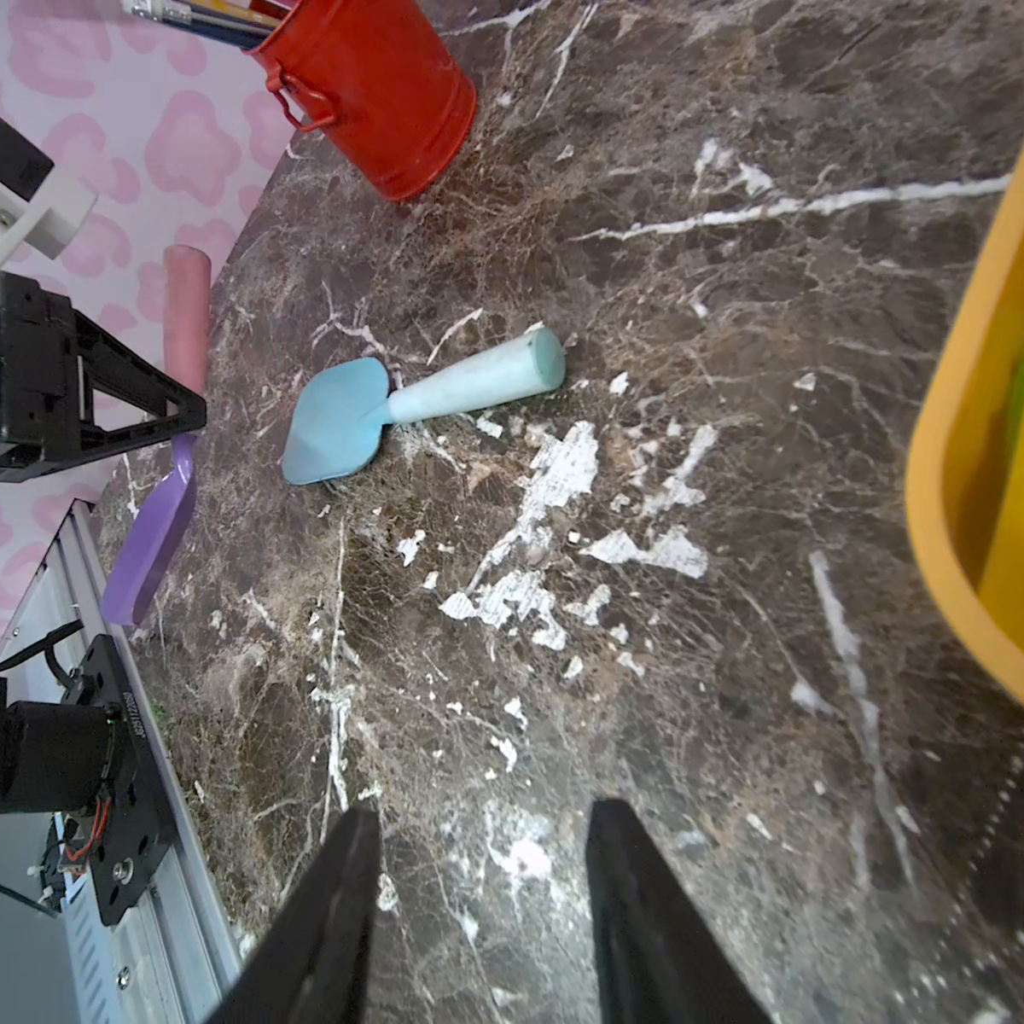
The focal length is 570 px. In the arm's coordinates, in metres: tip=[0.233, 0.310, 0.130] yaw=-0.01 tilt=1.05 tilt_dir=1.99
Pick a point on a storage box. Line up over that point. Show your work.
Storage box: at (944, 568)
Where the gripper would land: (694, 829)
Gap right in the image ~ 0.075 m
Gap up in the image ~ 0.045 m
Image right, in the arm's axes = (cos(yaw), sin(yaw)) = (cos(-0.01), sin(-0.01)) = (1.000, -0.010)
Image up, in the arm's axes = (-sin(yaw), cos(yaw)) = (0.010, 1.000)
Move = gap right * image right + gap up * image up = 0.075 * (1.000, -0.010) + 0.045 * (0.010, 1.000) = (0.075, 0.044) m
Target = tip + move = (0.233, 0.310) + (0.075, 0.044) = (0.308, 0.354) m
Distance to move = sqrt(0.075**2 + 0.044**2) = 0.087 m
Lined up before moving (within 0.02 m)? 0.087 >= 0.02, so no
